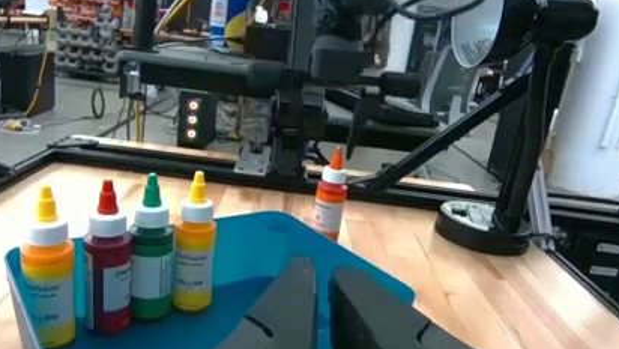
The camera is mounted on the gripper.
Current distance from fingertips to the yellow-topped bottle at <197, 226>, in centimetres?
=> The gap is 31.5 cm.
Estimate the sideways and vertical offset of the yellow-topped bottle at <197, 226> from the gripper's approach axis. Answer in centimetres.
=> You'd move 8.4 cm left and 10.9 cm down.
